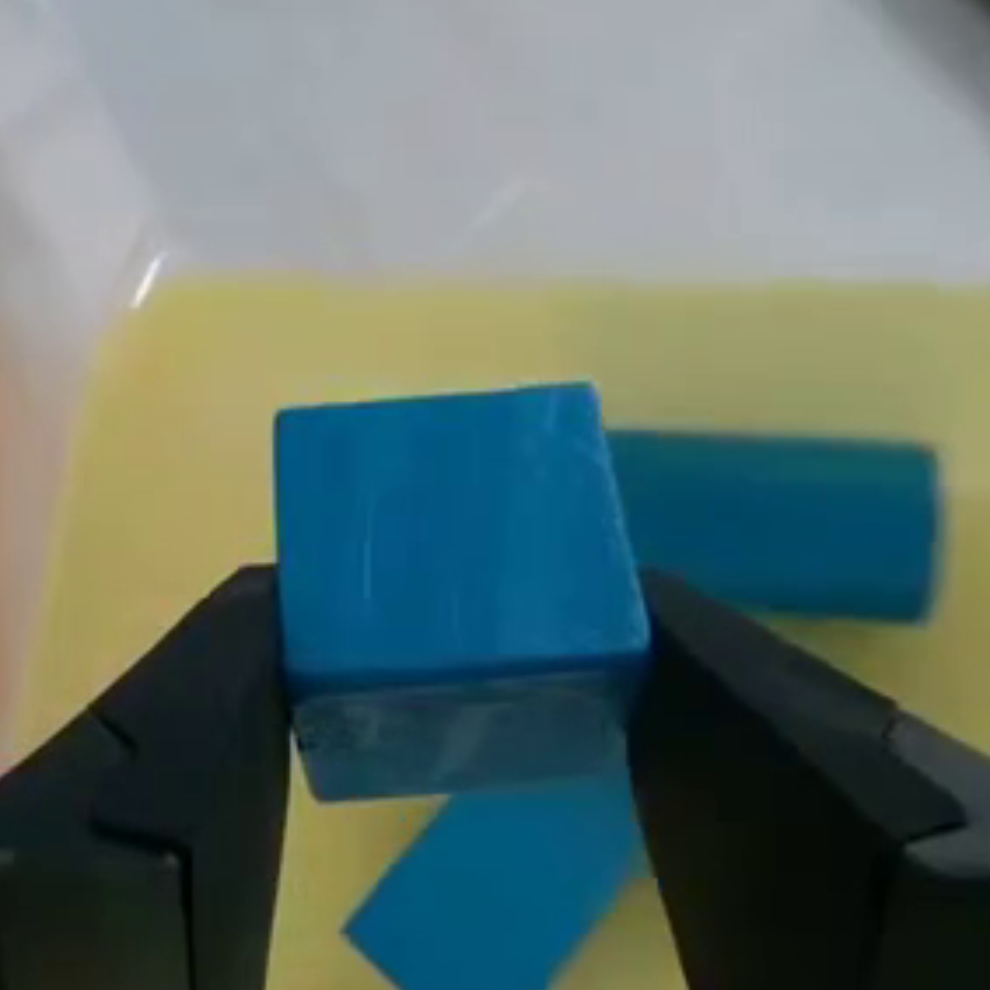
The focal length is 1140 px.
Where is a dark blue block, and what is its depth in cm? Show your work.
Position in the image: (491, 900)
Edges: (433, 822), (579, 942)
Apparent span = √((579 - 433)² + (942 - 822)²) = 189 px
Physical span ≈ 3.0 cm
Distance from the camera = focal length · physical span / apparent span = 1140 · 3.0 / 189 = 18.1 cm
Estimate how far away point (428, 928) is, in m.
0.189
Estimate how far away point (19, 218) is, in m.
0.290
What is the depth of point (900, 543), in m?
0.180
